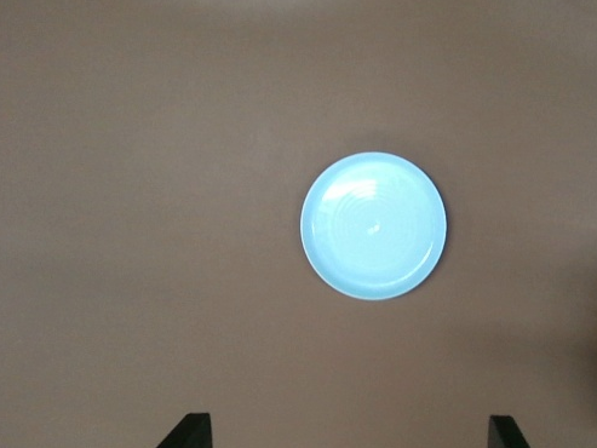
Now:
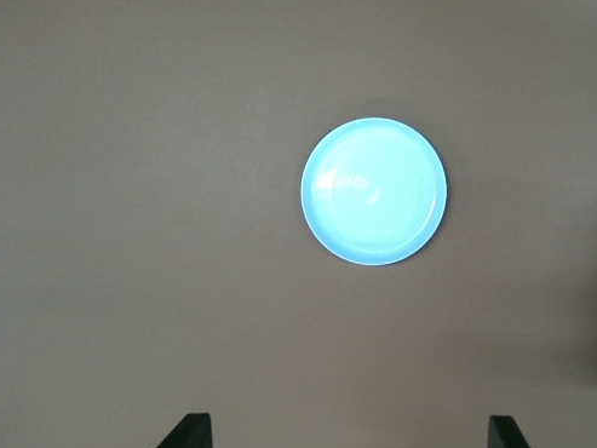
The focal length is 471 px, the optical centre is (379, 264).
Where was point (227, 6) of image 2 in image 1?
[231, 35]
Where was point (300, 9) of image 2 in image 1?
[305, 39]
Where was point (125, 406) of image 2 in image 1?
[124, 426]
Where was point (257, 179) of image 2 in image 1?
[258, 209]
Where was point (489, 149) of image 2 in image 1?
[491, 186]
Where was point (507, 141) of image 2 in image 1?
[510, 178]
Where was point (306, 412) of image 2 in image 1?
[302, 439]
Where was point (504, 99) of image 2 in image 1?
[507, 136]
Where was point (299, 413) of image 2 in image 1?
[295, 440]
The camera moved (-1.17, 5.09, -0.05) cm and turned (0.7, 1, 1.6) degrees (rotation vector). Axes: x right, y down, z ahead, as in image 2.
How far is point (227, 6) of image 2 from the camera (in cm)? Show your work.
In image 1: (231, 35)
Lens distortion: small
Without the rotation = (231, 35) rotated by (-0.7, -1, -1.6) degrees = (217, 45)
Shift in y = 45 - 6 = 39 px
Pixels from centre = 45 - 264 = -219 px
Depth = (focal length * move down - pixels from centre * move ahead) / shift = (471 * 5.09 - (-219) * (-0.05)) / 39 = (2397.39 - 10.95) / 39 = 2386.44 / 39 = 61.2 cm
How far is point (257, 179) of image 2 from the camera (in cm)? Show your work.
In image 1: (258, 209)
Lens distortion: small
Without the rotation = (258, 209) rotated by (-0.7, -1, -1.6) degrees = (248, 218)
Shift in y = 218 - 179 = 39 px
Pixels from centre = 218 - 264 = -46 px
Depth = (focal length * move down - pixels from centre * move ahead) / shift = (471 * 5.09 - (-46) * (-0.05)) / 39 = (2397.39 - 2.3) / 39 = 2395.09 / 39 = 61.4 cm
